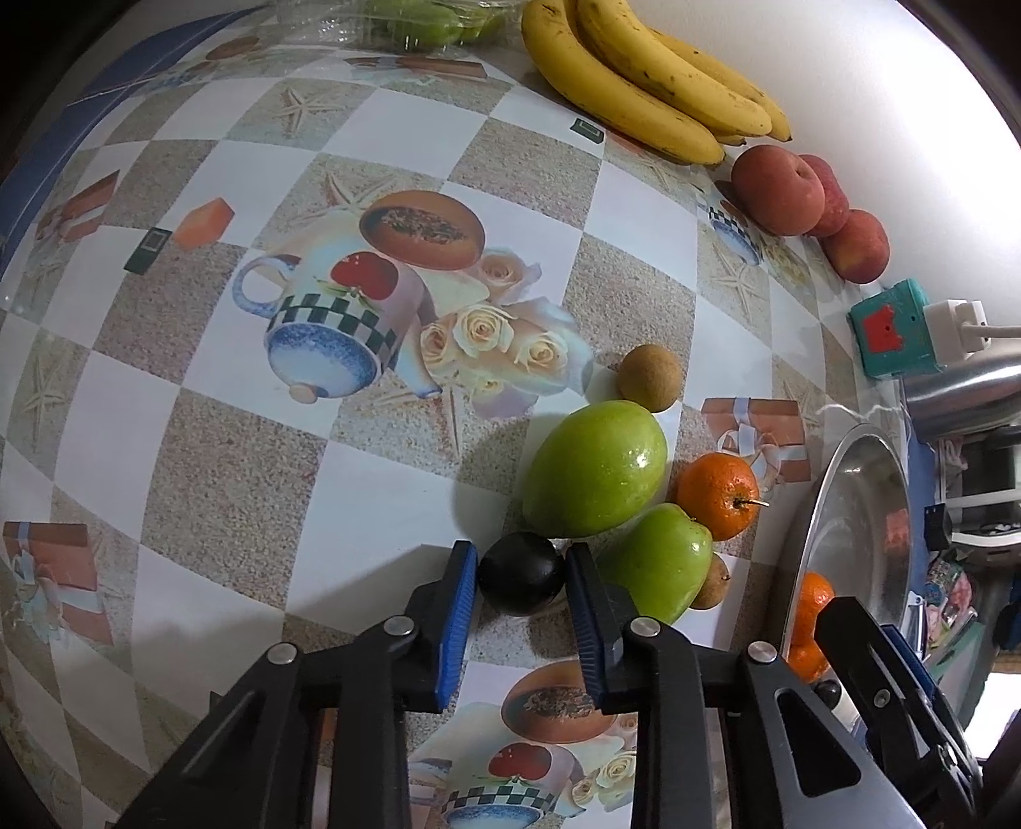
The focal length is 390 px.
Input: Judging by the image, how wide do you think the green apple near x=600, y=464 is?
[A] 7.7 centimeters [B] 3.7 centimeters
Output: [B] 3.7 centimeters
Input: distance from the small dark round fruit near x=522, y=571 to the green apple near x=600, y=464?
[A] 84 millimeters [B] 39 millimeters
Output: [B] 39 millimeters
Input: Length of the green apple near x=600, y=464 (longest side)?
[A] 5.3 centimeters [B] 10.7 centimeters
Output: [A] 5.3 centimeters
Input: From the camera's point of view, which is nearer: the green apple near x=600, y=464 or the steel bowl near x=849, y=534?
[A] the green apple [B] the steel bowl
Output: [A] the green apple
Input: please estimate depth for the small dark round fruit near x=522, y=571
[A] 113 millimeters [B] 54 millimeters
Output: [A] 113 millimeters
